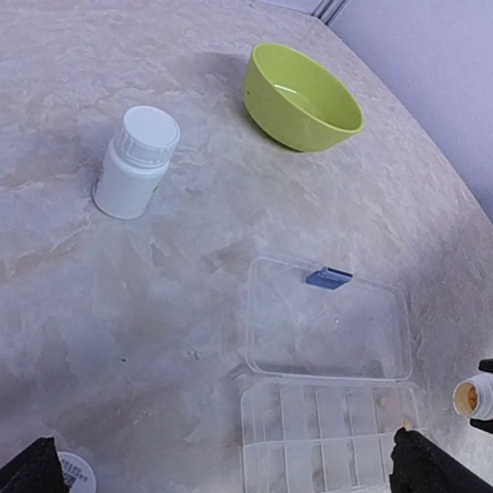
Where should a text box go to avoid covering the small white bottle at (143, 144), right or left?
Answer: right
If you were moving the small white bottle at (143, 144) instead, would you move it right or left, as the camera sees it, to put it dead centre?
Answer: right
